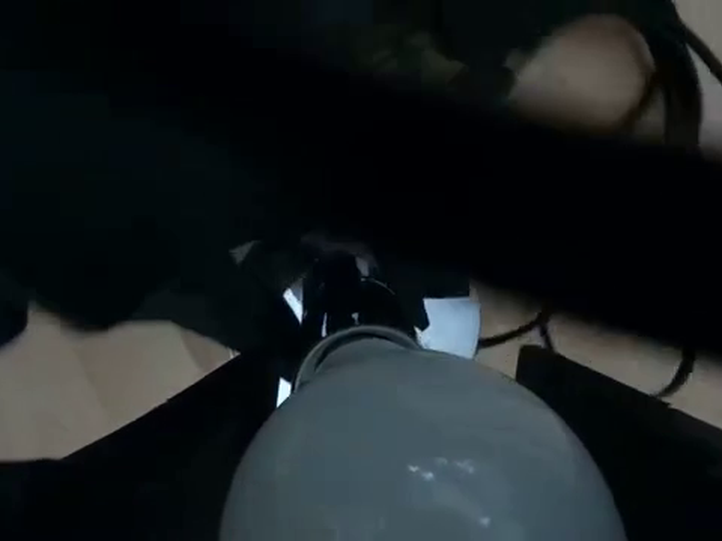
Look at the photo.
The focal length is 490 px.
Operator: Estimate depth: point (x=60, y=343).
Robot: Around 19.9 centimetres
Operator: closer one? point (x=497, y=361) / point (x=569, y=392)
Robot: Point (x=569, y=392)
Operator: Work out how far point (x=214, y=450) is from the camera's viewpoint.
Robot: Around 6.9 centimetres
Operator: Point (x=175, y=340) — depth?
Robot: Around 20.3 centimetres
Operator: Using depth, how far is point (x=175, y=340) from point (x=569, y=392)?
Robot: Around 16.5 centimetres
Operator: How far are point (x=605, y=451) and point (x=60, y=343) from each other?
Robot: Around 20.5 centimetres
